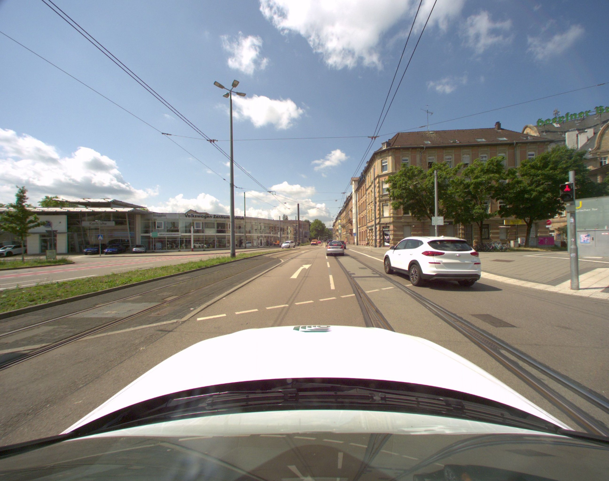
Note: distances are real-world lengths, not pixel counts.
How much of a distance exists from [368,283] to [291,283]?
2808 millimetres

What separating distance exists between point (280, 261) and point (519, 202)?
3107 cm

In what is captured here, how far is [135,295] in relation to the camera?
6.93 m

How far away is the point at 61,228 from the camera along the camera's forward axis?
3699 cm

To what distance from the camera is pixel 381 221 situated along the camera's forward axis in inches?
1446

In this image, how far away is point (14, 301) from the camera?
5836mm

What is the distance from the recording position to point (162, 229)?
42.7 metres

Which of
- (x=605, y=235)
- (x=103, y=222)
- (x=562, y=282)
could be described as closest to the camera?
(x=562, y=282)

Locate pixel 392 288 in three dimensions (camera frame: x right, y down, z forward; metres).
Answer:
(2.64, 1.54, 7.19)

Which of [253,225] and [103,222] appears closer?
[103,222]

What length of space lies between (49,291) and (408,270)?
11712 mm

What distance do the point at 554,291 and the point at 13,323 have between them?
1339cm

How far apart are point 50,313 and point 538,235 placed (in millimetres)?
43783

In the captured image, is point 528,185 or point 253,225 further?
point 253,225

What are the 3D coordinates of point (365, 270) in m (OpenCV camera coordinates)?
(2.84, 1.57, 11.47)

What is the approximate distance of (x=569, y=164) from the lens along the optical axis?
78.0ft

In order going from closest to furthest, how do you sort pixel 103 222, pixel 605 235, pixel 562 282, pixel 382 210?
pixel 562 282 → pixel 605 235 → pixel 382 210 → pixel 103 222

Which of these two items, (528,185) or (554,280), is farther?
(528,185)

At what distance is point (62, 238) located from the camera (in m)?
37.0

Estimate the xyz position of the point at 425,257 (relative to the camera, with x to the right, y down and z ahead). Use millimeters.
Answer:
(3553, 537, 6954)

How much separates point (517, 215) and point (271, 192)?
29461mm

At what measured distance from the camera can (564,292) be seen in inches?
258

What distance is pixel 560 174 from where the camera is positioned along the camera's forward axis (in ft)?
76.8
